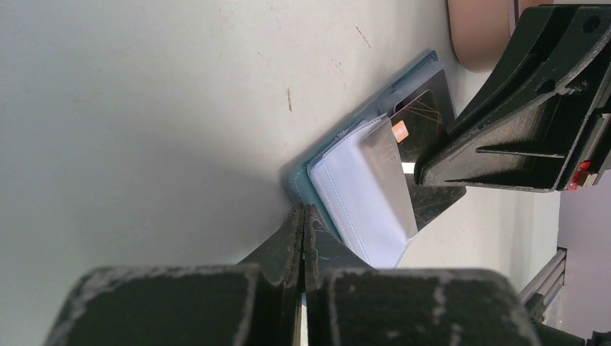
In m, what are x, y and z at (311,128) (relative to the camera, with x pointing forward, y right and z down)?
(0.155, 0.002, -0.023)

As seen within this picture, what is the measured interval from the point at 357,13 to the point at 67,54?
0.453 feet

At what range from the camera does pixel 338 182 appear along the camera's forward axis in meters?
0.155

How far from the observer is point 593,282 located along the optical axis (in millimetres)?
597

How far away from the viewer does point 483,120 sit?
0.592 feet

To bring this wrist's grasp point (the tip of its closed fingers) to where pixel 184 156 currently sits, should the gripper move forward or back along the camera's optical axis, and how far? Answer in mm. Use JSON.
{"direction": "back", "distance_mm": 35}

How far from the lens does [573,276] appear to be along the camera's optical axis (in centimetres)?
61.9

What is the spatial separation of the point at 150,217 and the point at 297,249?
0.181ft

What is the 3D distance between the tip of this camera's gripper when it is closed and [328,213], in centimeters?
1.3

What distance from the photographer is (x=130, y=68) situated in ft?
0.331

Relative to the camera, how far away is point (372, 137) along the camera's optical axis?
16.7 cm

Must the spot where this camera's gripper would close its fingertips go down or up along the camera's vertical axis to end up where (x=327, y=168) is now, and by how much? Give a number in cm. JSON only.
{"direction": "up", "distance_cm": 2.1}

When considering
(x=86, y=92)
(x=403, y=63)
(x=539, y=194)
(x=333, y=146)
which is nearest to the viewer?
(x=86, y=92)

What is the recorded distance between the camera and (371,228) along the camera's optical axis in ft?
0.566

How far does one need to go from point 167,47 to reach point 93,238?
6.8 centimetres

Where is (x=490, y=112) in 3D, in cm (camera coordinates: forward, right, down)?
(18.1, 10.8, -3.7)

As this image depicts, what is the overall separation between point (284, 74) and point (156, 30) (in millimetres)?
55

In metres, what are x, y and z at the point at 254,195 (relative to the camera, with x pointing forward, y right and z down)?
(0.136, -0.023, 0.009)

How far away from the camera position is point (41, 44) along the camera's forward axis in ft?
0.283

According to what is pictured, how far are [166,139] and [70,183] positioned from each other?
0.103 feet

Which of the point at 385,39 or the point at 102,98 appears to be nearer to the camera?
the point at 102,98

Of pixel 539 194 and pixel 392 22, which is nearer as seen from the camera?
pixel 392 22

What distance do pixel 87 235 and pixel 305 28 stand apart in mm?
123

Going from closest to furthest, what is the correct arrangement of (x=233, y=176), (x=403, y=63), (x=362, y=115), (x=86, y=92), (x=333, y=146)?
1. (x=86, y=92)
2. (x=233, y=176)
3. (x=333, y=146)
4. (x=362, y=115)
5. (x=403, y=63)

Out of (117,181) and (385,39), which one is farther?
(385,39)

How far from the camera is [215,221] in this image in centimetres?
12.5

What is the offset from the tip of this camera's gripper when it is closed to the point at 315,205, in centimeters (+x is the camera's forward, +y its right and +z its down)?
(0.1, 0.6, -0.3)
